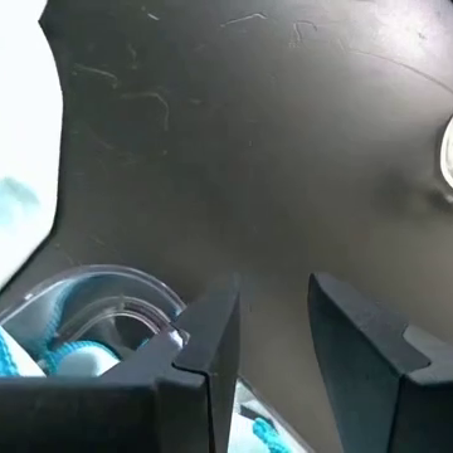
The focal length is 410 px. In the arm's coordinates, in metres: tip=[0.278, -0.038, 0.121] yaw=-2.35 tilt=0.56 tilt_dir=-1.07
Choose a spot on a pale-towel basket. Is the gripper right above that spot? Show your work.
Pale-towel basket: at (103, 296)
Where the gripper would land: (222, 296)
Gap right in the picture ≈ -0.066 m
Gap up in the picture ≈ 0.000 m
Picture right, in the arm's axes = (cos(yaw), sin(yaw)) = (cos(-2.35), sin(-2.35)) = (-0.703, -0.711)
Picture up, in the arm's axes = (-sin(yaw), cos(yaw)) = (0.711, -0.703)
Move = gap right * picture right + gap up * picture up = -0.066 * (-0.703, -0.711) + 0.000 * (0.711, -0.703) = (0.046, 0.047) m
New position = tip + move = (0.278, -0.038) + (0.046, 0.047) = (0.324, 0.009) m
Length of the move = sqrt(0.046^2 + 0.047^2) = 0.066 m
Lined up (within 0.02 m)? 0.066 >= 0.02, so no
